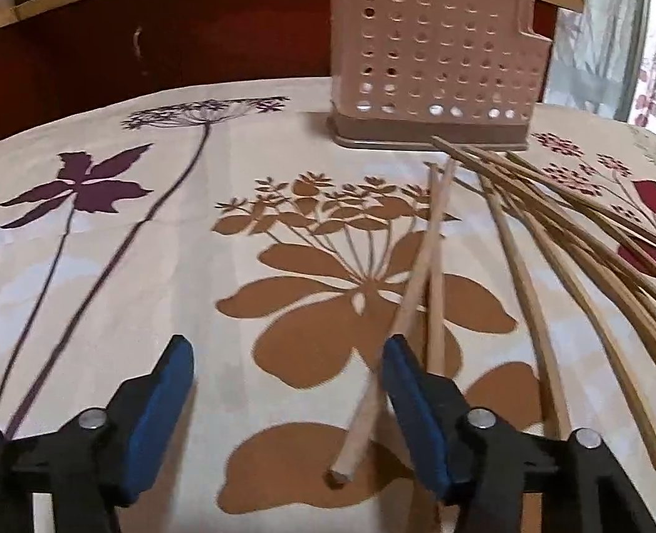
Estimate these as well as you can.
Question: What depth does the camera see the spot at (502,215) at?
Answer: Depth: 8.6 in.

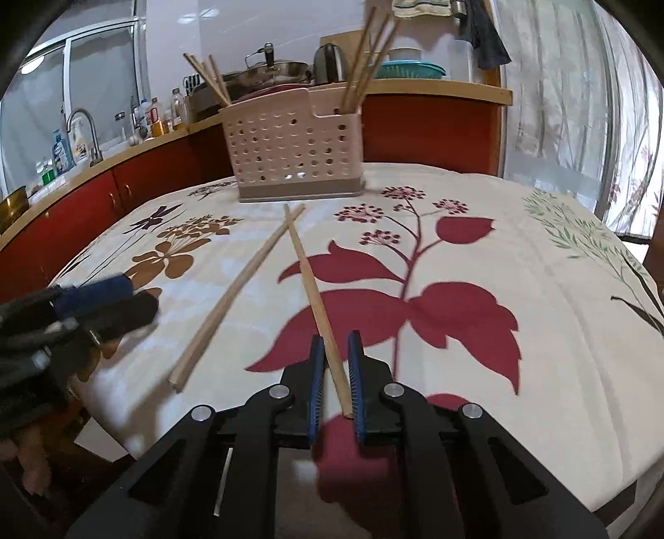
Question: What depth does the camera see the spot at (320,378) at?
Answer: Depth: 3.6 in.

